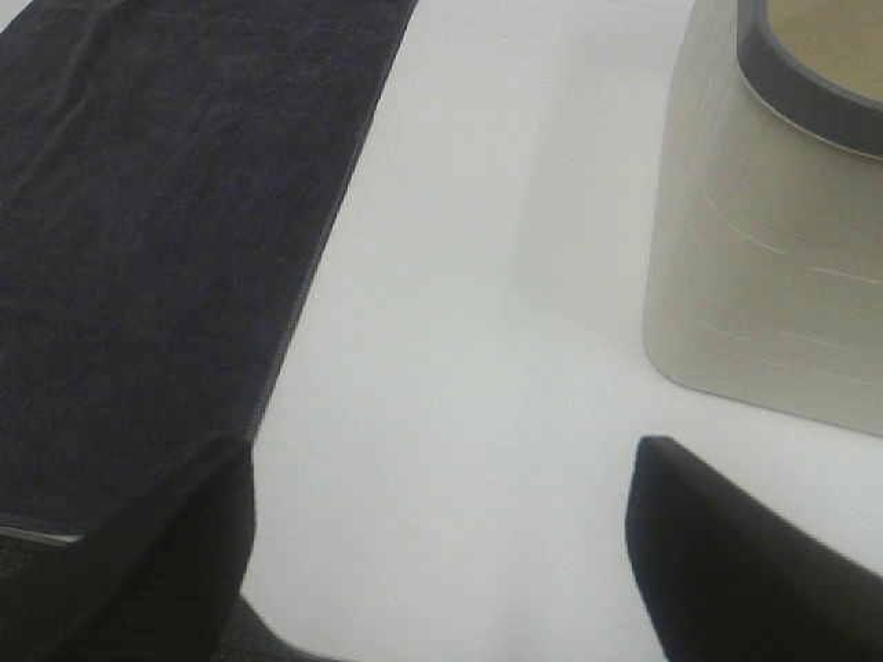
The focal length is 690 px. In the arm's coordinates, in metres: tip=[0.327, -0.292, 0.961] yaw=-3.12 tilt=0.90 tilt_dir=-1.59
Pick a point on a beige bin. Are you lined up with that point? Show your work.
Beige bin: pixel (765, 316)
Spot straight below the gripper: (401, 632)
Offset right in the picture ≈ 0.161 m
Offset up in the picture ≈ 0.124 m
Picture right, in the arm's axes = (cos(yaw), sin(yaw)) = (cos(-3.12), sin(-3.12)) = (-1.000, -0.022)
Picture up, in the arm's axes = (-sin(yaw), cos(yaw)) = (0.022, -1.000)
Move = offset right * picture right + offset up * picture up = 0.161 * (-1.000, -0.022) + 0.124 * (0.022, -1.000) = (-0.158, -0.128) m
Target = tip + move = (0.327, -0.292) + (-0.158, -0.128) = (0.169, -0.420) m
Length of the move = sqrt((-0.158)^2 + (-0.128)^2) = 0.203 m
Lined up (within 0.02 m)? 0.203 >= 0.02, so no
